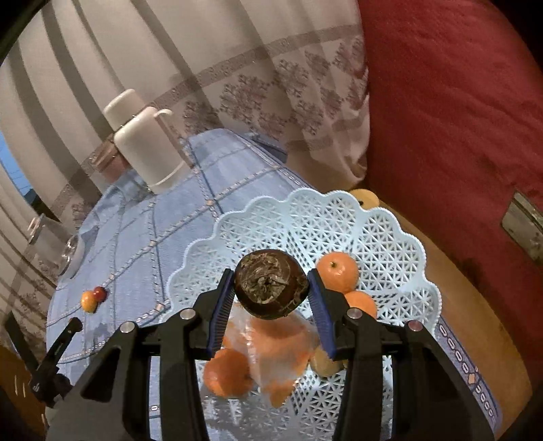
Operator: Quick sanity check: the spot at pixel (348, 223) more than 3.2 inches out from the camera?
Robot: yes
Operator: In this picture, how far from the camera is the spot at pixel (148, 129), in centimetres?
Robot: The depth is 33.9 centimetres.
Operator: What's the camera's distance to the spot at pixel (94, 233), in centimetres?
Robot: I'd say 47.6 centimetres.
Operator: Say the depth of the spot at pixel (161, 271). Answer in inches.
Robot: Maybe 10.7 inches.
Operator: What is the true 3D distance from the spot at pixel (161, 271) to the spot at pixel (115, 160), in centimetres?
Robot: Best guess: 29.9 centimetres.
